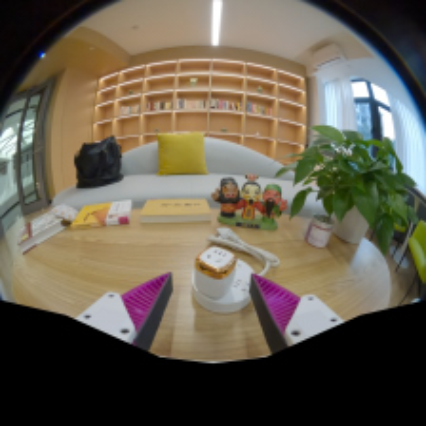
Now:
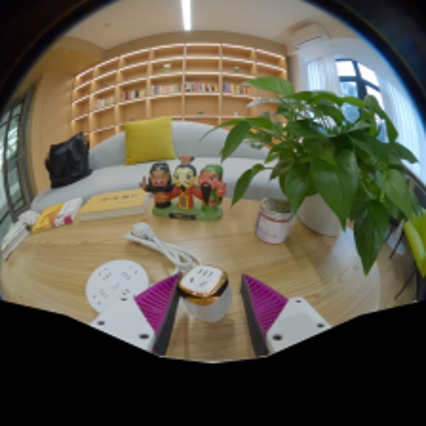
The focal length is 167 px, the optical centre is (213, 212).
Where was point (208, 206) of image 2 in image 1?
[269, 218]
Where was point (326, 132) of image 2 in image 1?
[358, 168]
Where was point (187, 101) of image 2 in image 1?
[211, 118]
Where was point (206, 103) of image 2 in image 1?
[229, 121]
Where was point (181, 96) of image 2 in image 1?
[206, 112]
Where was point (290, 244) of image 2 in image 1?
[329, 248]
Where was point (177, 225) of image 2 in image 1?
[245, 232]
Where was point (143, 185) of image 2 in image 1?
[215, 195]
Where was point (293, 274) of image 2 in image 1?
[336, 267]
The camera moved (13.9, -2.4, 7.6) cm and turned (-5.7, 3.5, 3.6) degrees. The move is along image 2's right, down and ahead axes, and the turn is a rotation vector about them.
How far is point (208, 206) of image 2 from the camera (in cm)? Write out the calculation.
Same point in image 1: (269, 218)
Lens distortion: small
Without the rotation = (269, 218) rotated by (5.7, -3.5, -3.6) degrees = (258, 198)
Disparity in x = 258 - 208 = 50 px
Pixels from centre = 258 - 213 = 45 px
Depth = (focal length * move right - pixels from centre * move ahead) / disparity = (167 * 13.9 - 45 * 7.6) / 50 = (2321.3 - 342) / 50 = 1979.3 / 50 = 39.6 cm
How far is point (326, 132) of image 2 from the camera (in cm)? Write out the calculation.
Same point in image 1: (358, 168)
Lens distortion: too large to triangulate
Depth by eye: about 18.7 cm
